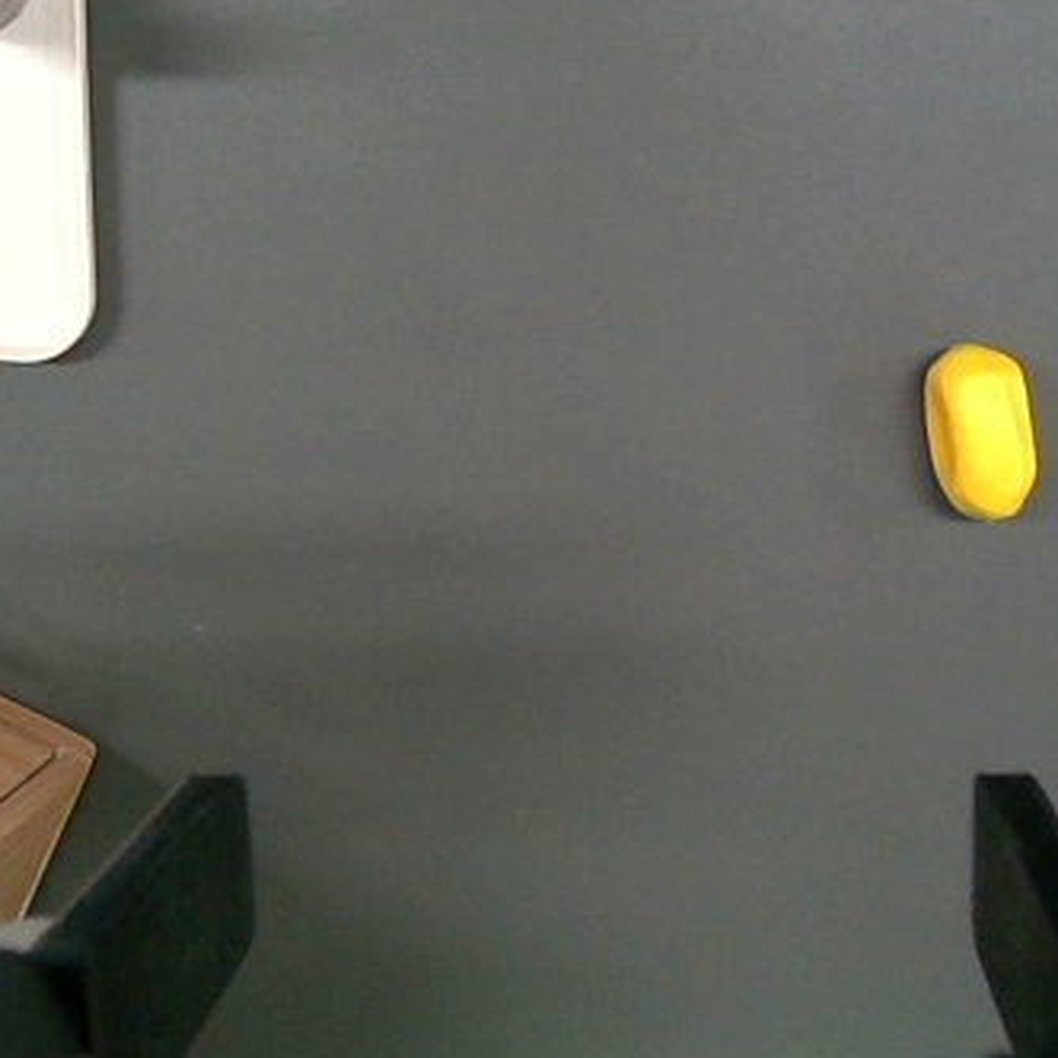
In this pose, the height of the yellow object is 4.5 cm.
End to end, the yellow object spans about 8.1 cm.
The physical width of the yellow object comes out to 4.6 cm.
